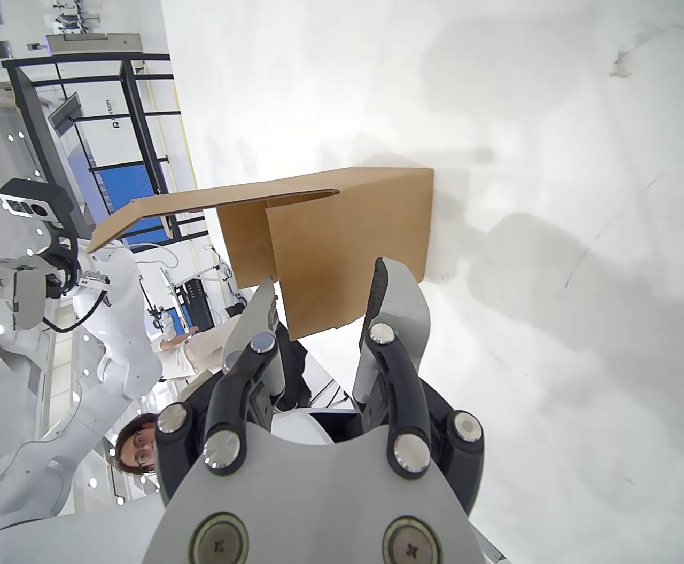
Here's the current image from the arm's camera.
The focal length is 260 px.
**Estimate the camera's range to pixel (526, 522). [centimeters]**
I'd say 17.7cm.

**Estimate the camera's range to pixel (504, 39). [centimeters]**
I'd say 10.9cm.

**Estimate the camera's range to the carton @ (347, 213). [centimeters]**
I'd say 13.0cm.

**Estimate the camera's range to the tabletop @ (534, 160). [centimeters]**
I'd say 11.6cm.

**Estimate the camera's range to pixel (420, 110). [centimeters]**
I'd say 15.3cm.

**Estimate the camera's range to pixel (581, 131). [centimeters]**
I'd say 9.9cm.

